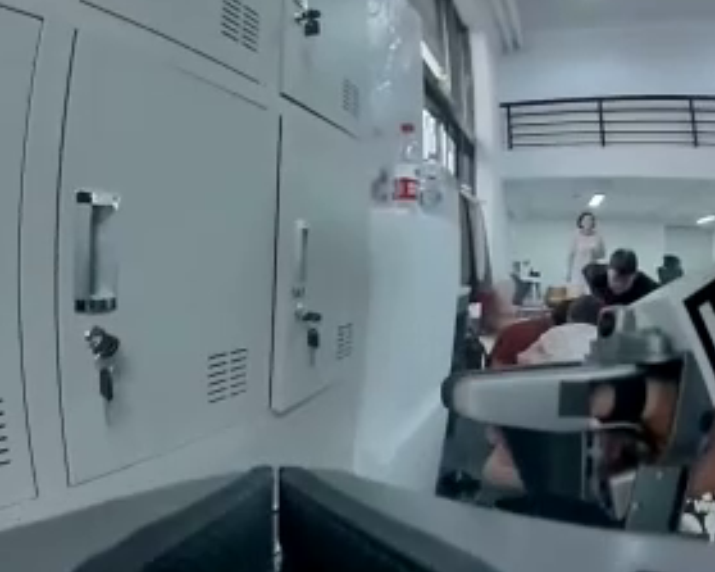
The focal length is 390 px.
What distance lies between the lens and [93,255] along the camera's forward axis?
28.5cm

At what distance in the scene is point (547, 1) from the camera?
15.930 feet

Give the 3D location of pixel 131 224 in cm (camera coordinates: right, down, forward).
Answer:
(-20.9, -5.8, 31.8)

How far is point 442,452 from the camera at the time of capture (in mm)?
1255

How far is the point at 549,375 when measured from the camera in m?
0.21

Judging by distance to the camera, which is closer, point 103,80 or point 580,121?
point 103,80

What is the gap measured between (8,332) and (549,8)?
7096 millimetres

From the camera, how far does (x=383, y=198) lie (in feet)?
2.91

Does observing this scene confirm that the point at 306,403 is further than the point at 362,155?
No

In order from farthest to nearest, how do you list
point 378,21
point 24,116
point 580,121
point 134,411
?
point 580,121 > point 378,21 > point 134,411 > point 24,116

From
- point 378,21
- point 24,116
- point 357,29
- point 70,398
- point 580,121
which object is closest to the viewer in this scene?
point 24,116

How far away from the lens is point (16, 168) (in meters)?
0.22

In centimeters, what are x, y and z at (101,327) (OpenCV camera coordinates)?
(-22.7, 3.9, 29.7)

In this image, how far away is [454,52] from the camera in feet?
16.94

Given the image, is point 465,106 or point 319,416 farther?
point 465,106

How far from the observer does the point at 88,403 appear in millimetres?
288

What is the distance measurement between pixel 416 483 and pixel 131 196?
3.348 ft

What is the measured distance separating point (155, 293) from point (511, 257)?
19.774ft

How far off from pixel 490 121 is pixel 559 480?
6.16 meters

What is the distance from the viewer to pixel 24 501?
0.23m

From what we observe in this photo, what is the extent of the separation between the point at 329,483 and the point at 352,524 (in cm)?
2.3

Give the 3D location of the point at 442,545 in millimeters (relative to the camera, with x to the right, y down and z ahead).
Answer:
(18, 49, 68)

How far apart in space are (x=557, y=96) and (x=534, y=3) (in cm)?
143.9
